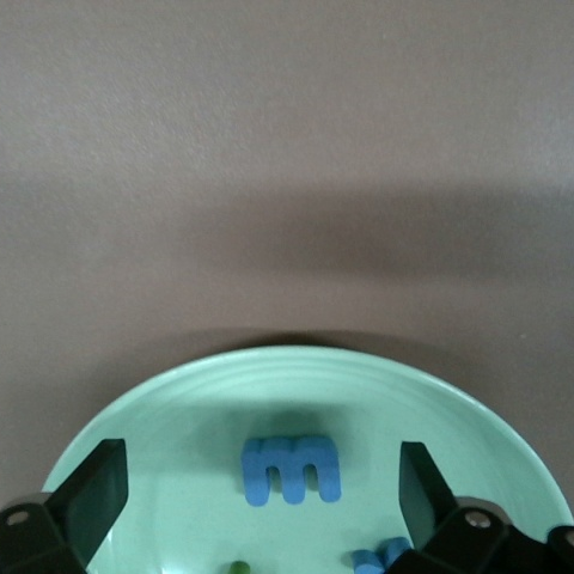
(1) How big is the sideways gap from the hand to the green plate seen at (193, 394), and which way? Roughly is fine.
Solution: 1 inch left, roughly.
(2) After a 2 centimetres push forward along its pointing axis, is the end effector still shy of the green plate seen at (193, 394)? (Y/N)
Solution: N
